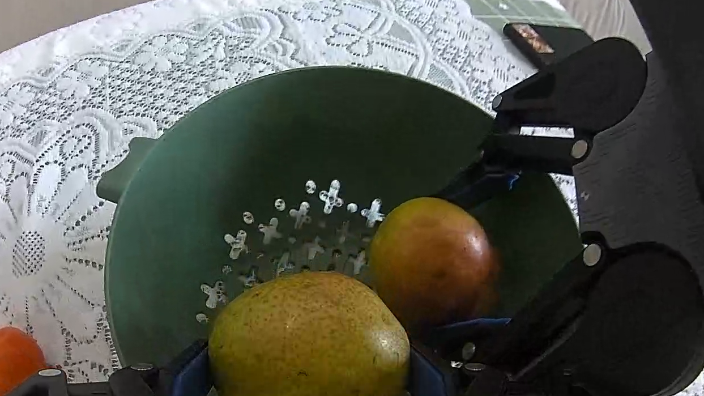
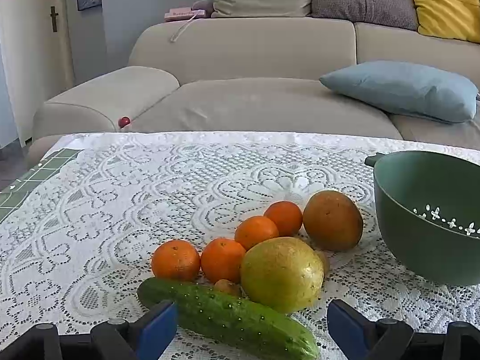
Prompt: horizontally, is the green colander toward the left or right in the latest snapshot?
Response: right

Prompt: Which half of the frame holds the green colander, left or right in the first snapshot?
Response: left

